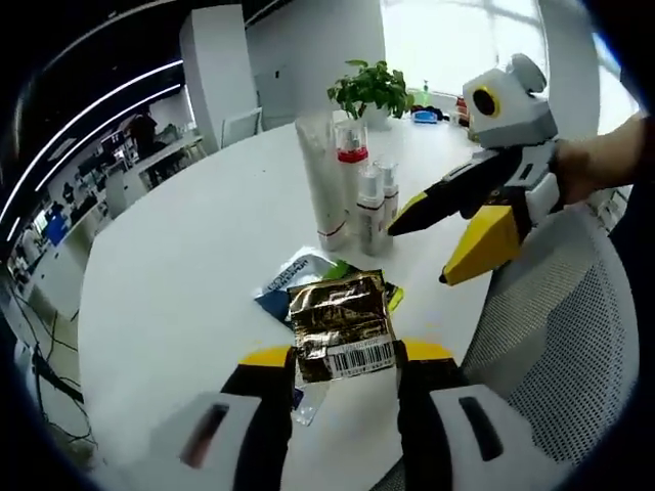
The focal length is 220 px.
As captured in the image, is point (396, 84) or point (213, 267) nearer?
point (213, 267)

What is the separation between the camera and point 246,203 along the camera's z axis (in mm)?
460

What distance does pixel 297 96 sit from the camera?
8.420ft

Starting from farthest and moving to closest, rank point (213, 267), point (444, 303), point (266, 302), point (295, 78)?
point (295, 78), point (213, 267), point (266, 302), point (444, 303)

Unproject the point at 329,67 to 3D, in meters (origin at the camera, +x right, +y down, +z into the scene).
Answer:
(-0.037, -2.228, 2.035)

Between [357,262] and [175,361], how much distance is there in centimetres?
29.2

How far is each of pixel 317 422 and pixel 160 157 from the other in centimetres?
268.1

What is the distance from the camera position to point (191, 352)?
0.687 feet

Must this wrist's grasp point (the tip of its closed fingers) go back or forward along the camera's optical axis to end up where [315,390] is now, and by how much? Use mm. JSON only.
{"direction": "forward", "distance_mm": 54}

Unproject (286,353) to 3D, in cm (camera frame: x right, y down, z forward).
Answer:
(-2.3, 5.4, 9.5)

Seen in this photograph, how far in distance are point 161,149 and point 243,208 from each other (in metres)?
3.29

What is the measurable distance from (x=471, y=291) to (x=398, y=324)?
113 millimetres

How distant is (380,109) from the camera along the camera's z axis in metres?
0.81

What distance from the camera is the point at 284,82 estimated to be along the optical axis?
2496 millimetres

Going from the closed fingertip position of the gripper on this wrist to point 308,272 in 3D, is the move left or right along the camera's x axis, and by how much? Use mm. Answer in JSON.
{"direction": "left", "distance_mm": 29}

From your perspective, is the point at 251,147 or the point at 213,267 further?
the point at 251,147

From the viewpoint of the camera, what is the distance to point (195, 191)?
57.3 cm

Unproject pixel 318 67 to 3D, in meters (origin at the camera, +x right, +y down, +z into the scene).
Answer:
(-0.171, -2.300, 2.096)

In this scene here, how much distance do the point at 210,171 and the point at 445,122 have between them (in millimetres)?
1303

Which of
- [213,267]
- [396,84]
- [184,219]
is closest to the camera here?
[213,267]

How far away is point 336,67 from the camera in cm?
199.1

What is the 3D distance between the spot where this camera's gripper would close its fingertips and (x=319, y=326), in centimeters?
0.7

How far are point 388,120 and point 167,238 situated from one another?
1.15 metres

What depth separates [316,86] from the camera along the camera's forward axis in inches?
91.11

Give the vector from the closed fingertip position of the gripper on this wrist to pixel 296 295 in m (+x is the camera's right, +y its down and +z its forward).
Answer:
(-0.020, -0.019, 0.006)

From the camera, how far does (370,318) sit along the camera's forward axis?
0.12 metres

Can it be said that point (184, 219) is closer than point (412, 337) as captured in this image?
No
